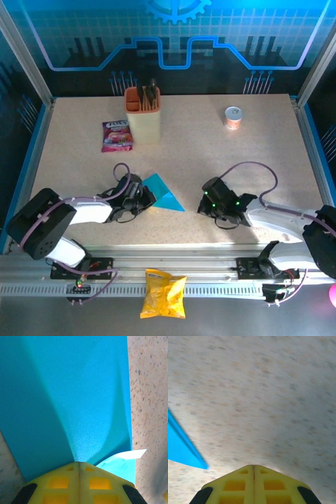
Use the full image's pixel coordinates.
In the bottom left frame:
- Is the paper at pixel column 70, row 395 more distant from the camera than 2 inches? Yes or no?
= Yes
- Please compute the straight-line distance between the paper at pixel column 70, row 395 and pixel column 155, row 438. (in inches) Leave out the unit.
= 6.3
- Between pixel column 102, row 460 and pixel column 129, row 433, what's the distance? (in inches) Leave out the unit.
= 1.7
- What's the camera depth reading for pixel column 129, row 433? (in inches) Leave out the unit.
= 5.3
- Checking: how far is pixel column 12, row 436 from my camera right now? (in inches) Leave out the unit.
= 2.4
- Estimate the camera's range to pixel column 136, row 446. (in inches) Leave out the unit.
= 6.1
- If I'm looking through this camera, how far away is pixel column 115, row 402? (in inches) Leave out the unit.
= 4.3
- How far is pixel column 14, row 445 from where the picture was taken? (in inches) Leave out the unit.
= 2.4
